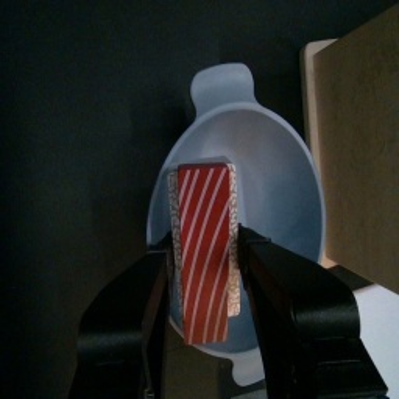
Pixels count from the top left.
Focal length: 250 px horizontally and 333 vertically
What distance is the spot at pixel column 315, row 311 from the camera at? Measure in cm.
Approximately 7.2 cm.
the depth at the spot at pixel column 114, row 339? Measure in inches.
Estimated at 2.7 in.
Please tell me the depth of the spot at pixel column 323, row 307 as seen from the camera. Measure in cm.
It's roughly 7.3 cm from the lens.
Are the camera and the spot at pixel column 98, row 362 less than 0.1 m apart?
yes
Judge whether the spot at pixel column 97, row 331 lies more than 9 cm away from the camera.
no
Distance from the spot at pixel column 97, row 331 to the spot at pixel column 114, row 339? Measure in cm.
The distance is about 0.5 cm.
